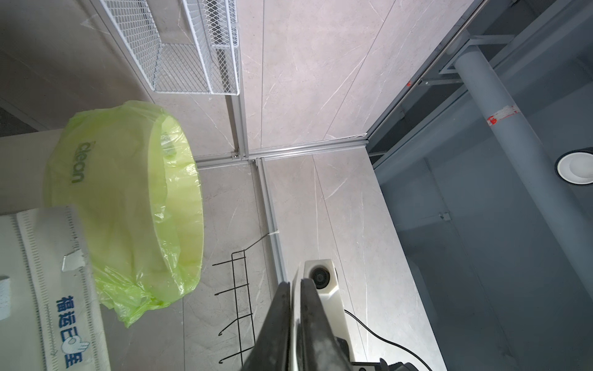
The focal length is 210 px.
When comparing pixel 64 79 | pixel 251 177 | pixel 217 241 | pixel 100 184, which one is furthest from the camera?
pixel 251 177

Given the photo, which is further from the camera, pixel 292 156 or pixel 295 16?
pixel 292 156

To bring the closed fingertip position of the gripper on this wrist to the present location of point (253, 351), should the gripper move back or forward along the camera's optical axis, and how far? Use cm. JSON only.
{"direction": "back", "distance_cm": 3.3}

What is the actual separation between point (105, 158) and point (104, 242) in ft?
0.277

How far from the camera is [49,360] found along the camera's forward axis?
6.22 inches

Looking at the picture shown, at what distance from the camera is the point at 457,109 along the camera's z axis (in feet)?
7.224

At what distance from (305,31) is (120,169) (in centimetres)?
39.0

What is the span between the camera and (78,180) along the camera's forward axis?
0.216 metres

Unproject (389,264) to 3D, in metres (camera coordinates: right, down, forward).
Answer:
(0.341, 0.295, 0.751)

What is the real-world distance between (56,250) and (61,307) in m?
0.043

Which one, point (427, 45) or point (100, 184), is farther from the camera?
point (427, 45)

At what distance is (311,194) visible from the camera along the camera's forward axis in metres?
0.804

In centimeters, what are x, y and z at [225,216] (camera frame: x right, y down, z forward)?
(-24.4, 12.7, 72.0)

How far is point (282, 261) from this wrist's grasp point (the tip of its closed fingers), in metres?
0.615

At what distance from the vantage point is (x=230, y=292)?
0.639m

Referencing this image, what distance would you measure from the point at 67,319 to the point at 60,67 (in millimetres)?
424

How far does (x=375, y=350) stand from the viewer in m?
0.645

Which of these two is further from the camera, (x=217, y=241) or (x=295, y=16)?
(x=217, y=241)

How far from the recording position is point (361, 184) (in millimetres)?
854

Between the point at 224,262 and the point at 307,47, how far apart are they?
61.9 cm

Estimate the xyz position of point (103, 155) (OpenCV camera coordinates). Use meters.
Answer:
(-0.211, -0.022, 0.227)

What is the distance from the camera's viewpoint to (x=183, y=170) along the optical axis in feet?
1.475

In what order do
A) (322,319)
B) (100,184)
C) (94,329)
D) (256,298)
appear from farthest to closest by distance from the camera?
(256,298), (100,184), (94,329), (322,319)

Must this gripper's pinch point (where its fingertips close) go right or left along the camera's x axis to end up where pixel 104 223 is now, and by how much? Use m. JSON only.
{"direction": "left", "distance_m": 0.197}

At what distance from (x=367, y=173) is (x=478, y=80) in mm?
1516

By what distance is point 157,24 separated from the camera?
34.3cm

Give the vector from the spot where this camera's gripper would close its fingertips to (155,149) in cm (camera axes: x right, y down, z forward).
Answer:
(-16.3, -8.1, 14.7)
